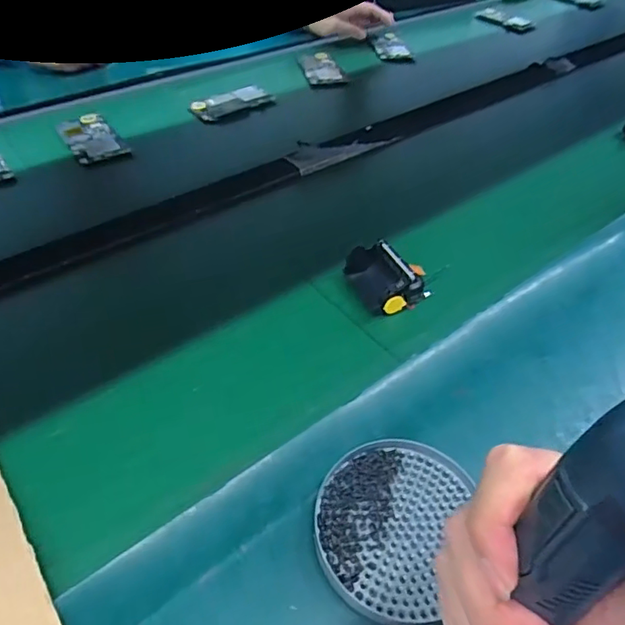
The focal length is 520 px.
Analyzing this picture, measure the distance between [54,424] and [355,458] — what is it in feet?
0.782

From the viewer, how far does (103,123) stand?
724 millimetres

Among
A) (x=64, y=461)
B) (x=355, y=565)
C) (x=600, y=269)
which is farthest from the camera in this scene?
(x=600, y=269)

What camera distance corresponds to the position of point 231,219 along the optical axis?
0.639 metres

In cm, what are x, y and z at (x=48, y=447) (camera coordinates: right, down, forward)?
(-20.1, 10.3, 39.8)

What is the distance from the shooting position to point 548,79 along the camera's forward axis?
94.3 centimetres

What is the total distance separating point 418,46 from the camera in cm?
103.0

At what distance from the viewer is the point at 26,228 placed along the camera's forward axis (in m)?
0.671

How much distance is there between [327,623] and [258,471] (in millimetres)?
106

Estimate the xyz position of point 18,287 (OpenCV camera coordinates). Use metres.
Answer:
(-0.298, -0.026, 0.530)

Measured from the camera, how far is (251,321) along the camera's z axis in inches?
19.99

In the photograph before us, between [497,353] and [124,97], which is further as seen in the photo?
[124,97]

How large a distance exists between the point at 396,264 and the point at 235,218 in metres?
0.232

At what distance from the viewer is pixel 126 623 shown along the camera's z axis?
0.310m

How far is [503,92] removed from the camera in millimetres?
908

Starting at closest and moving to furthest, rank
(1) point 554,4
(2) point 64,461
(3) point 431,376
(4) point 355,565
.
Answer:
1. (4) point 355,565
2. (2) point 64,461
3. (3) point 431,376
4. (1) point 554,4

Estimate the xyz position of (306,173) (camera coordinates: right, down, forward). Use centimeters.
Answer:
(-0.8, -17.9, 67.5)

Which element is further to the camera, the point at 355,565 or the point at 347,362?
the point at 347,362

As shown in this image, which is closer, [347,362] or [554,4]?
[347,362]

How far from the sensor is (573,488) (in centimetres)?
15.2

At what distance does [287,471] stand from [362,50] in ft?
2.850

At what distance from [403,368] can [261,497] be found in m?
0.162

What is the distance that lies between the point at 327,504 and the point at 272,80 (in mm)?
699
